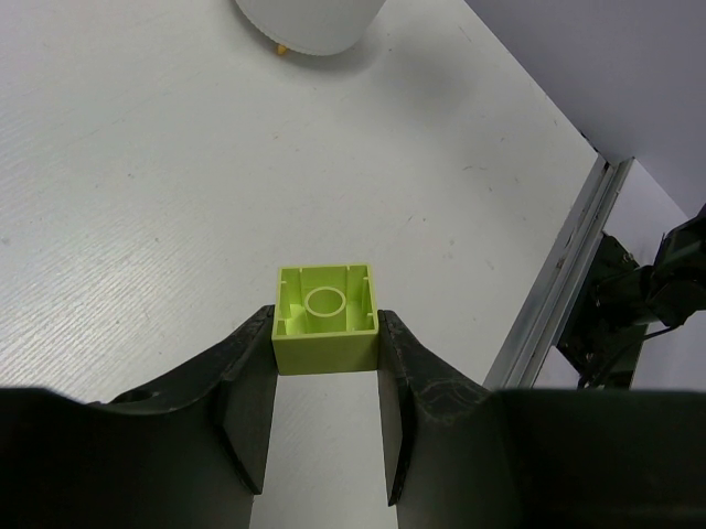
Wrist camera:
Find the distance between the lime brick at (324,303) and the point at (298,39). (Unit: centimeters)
Just about 34 centimeters.
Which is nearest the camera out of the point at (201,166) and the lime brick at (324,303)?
The lime brick at (324,303) is nearer.
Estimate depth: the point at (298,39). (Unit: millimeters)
It's 393 millimeters away.
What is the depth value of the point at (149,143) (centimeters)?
It's roughly 34 centimeters from the lens.
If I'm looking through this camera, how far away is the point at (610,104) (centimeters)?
Roughly 63 centimeters from the viewpoint.
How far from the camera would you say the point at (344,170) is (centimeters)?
Looks like 41 centimeters.
